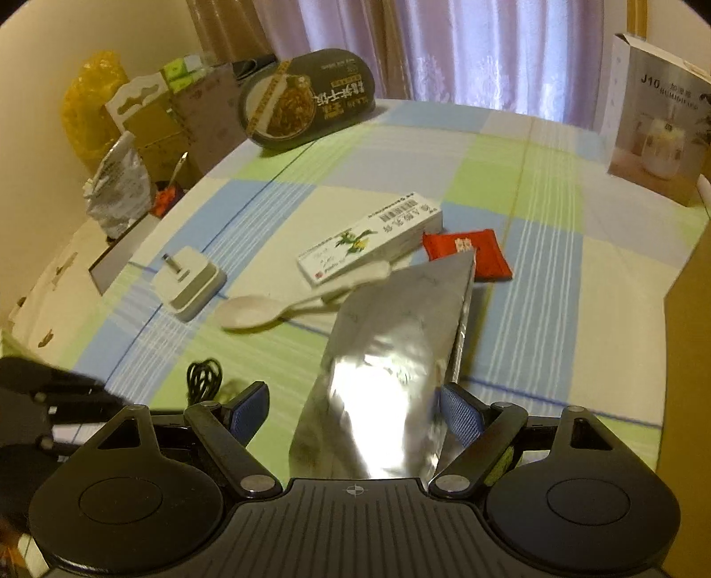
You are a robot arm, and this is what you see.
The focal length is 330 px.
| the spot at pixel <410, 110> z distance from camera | 17.2 inches |
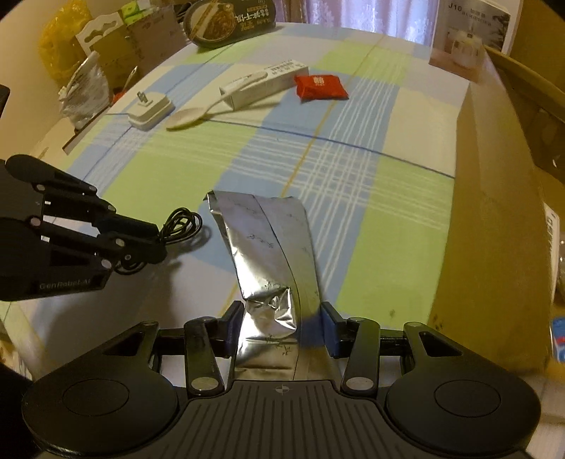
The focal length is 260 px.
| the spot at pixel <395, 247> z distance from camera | 7.9 inches |
